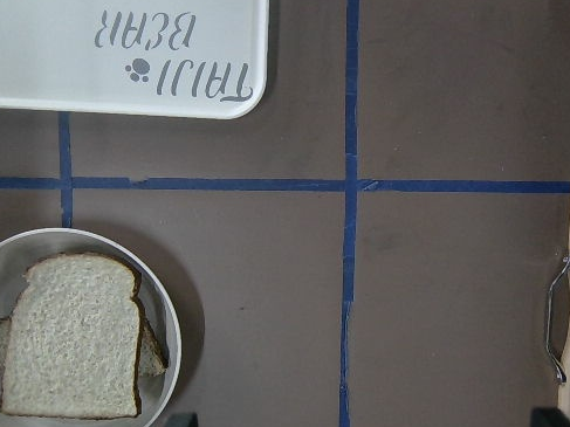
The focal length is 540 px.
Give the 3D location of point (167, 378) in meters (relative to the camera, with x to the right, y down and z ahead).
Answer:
(-0.100, 0.142, 0.472)

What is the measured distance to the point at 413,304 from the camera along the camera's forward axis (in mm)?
466

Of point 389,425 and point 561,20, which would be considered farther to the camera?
point 389,425

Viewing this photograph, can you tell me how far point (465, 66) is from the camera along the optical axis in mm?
444

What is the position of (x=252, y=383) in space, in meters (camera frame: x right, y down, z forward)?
(-0.029, 0.152, 0.485)

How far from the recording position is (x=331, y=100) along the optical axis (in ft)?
1.50

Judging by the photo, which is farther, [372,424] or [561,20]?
[372,424]

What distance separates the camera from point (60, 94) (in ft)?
1.55

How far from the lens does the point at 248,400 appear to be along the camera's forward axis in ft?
1.60

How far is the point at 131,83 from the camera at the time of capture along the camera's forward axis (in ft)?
1.53

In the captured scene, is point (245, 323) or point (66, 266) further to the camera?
point (245, 323)

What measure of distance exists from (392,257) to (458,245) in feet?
0.19

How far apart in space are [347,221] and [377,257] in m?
0.04

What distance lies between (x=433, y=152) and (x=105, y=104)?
10.99 inches

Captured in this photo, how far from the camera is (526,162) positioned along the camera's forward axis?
1.465ft

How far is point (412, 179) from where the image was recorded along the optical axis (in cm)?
45.6

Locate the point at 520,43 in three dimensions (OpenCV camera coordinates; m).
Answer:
(0.195, -0.141, 0.438)

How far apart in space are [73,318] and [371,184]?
270mm

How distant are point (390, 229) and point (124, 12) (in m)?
0.29

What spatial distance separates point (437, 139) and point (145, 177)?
251 mm

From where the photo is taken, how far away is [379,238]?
46.3 centimetres
